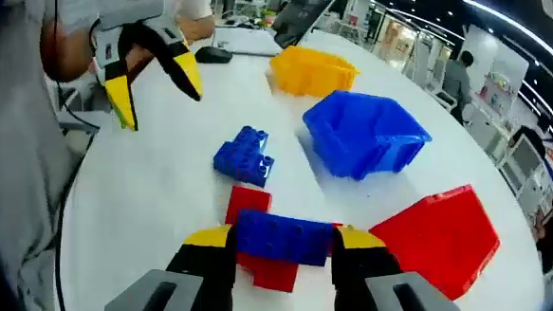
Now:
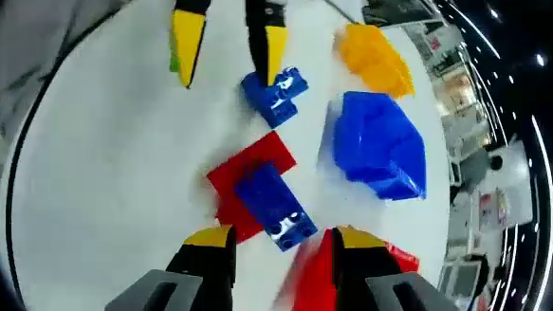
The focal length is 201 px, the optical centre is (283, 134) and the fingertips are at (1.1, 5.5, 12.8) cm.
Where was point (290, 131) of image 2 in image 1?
[278, 177]
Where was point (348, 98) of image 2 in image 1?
[308, 117]
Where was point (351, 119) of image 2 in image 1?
[322, 131]
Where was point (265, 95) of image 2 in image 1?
[234, 162]
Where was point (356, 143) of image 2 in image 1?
[338, 146]
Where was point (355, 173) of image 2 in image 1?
[358, 170]
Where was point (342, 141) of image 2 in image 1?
[327, 153]
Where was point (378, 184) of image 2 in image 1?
[385, 162]
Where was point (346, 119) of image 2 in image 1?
[318, 134]
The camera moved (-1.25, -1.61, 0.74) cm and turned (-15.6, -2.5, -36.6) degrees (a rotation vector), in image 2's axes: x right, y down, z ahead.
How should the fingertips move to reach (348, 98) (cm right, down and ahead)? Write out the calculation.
In image 1: (308, 117)
Lens distortion: too large to triangulate
Depth by eye ≈ 27.1 cm
Right of the camera ≈ 9.2 cm
Down from the camera ≈ -5.1 cm
From the fingertips = (right, down, depth) − fingertips = (9.2, -5.1, 27.1) − (1.1, 5.5, 12.8) = (8.1, -10.6, 14.3) cm
Is that point where the fingertips would close? no
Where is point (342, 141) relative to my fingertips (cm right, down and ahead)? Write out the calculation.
In image 1: (327, 153)
Lens distortion: small
With the camera's turn undone = (327, 153) rotated by (15.6, 2.5, 36.6) degrees = (332, 127)
Parallax in y = 127 − 141 = -14 px
Pixels from centre = 127 − 134 = -7 px
Depth = (focal length × move down − pixels from centre × move ahead) / parallax = (201 × (-1.61) − (-7) × 0.74) / (-14) = (-323.61 − (-5.18)) / (-14) = -318.43 / (-14) = 22.7 cm
Right of the camera ≈ 6.9 cm
Down from the camera ≈ 0.9 cm
From the fingertips = (right, down, depth) − fingertips = (6.9, 0.9, 22.7) − (1.1, 5.5, 12.8) = (5.8, -4.6, 9.9) cm
Is that point where the fingertips would close? no
